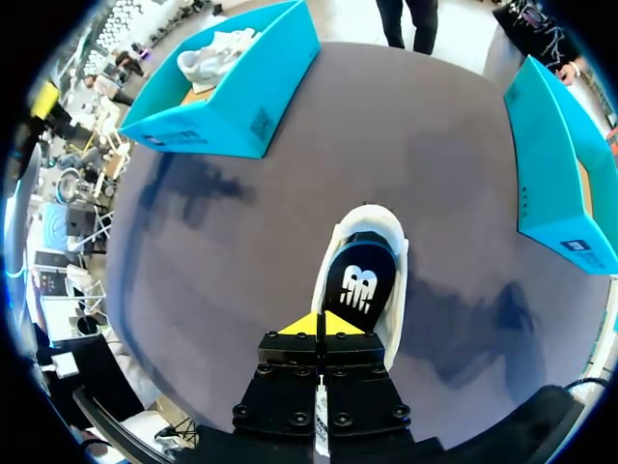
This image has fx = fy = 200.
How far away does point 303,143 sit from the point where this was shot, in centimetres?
27.6 centimetres

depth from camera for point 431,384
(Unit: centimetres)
20.6 centimetres

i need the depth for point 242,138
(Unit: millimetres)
232 millimetres

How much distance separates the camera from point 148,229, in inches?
13.4 inches

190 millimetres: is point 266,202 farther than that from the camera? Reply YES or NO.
YES

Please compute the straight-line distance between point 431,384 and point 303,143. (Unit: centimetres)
40.2 centimetres

